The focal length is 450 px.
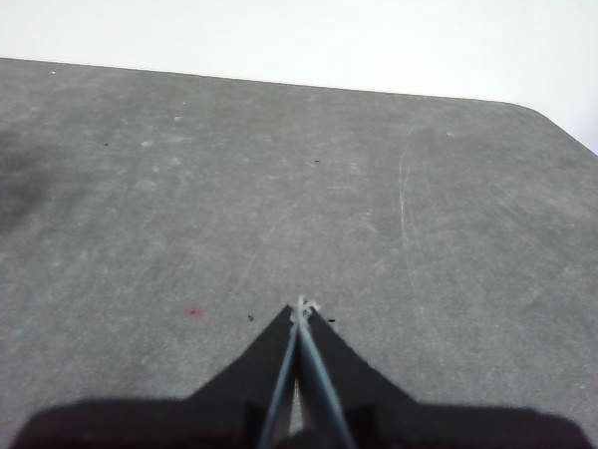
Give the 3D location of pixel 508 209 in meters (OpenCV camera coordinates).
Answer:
(0.209, -0.015, 0.447)

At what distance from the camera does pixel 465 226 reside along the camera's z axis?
0.410 metres

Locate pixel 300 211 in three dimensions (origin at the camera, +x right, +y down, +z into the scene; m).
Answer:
(0.001, -0.012, 0.406)

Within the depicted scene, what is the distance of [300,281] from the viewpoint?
32.4 centimetres

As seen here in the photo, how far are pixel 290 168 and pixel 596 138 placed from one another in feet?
2.035

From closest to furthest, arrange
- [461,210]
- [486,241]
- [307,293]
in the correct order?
1. [307,293]
2. [486,241]
3. [461,210]

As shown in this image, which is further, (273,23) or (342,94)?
(342,94)

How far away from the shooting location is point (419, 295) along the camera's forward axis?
1.063ft

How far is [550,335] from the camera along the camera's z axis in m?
0.303

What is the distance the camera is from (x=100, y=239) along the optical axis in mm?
342

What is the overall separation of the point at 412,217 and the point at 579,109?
535 mm

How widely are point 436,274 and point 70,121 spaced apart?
1.432 feet

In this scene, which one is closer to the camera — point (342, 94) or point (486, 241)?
point (486, 241)

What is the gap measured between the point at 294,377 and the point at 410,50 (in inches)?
26.93

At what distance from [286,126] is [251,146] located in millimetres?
82

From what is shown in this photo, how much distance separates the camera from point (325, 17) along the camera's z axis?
672mm

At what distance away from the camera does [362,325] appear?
29.4 centimetres

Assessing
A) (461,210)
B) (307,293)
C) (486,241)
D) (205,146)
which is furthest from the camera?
(205,146)

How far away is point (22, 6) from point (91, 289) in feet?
1.882

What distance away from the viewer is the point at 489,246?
38.6cm

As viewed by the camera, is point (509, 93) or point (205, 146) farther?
point (509, 93)

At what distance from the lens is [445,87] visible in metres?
0.733

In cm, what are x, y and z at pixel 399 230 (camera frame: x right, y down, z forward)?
(8.8, 0.6, 39.4)
